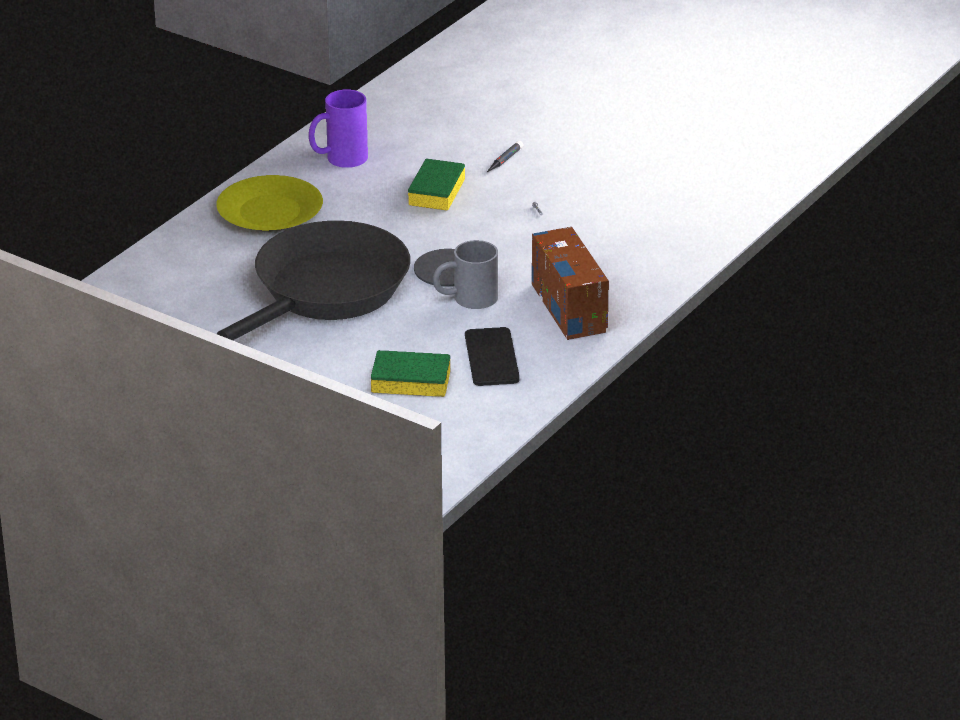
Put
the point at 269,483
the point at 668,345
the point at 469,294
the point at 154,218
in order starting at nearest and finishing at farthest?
the point at 269,483 < the point at 469,294 < the point at 668,345 < the point at 154,218

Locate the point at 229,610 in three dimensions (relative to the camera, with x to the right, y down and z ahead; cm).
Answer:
(-37.4, 37.4, 452.3)

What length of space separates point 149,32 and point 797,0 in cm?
185.4

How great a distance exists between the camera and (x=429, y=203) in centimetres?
487.2

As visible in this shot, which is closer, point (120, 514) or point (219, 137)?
point (120, 514)

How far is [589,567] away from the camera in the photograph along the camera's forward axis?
16.962 ft

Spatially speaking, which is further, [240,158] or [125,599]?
[240,158]

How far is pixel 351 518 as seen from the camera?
13.979ft

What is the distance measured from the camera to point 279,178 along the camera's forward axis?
4926 mm

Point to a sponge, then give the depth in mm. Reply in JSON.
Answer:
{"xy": [436, 184], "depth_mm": 4882}

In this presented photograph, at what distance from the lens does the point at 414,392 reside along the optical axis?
4.44 metres

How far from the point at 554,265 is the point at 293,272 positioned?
16.97 inches

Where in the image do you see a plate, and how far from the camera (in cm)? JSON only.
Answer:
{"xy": [269, 202], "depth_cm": 488.9}

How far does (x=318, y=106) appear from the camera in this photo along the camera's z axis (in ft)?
21.31

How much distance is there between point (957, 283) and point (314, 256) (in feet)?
5.43

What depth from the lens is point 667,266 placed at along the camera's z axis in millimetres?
4732

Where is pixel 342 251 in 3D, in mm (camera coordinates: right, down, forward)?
(-216, -171, 4764)

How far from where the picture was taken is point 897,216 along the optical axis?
6.11m

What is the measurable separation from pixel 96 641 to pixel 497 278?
0.86 meters
